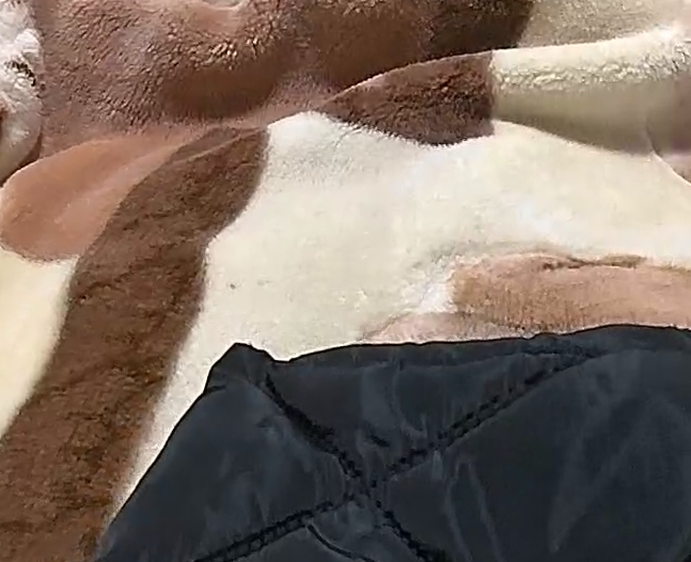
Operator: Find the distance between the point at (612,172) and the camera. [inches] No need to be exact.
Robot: Roughly 13 inches.
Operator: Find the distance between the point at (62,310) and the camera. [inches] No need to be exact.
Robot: Roughly 10 inches.
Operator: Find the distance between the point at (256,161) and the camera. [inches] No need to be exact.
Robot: Roughly 13 inches.
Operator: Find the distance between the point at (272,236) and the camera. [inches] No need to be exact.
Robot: Roughly 11 inches.
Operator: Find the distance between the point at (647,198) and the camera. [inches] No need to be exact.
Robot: Roughly 13 inches.
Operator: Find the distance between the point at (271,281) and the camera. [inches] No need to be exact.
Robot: Roughly 10 inches.
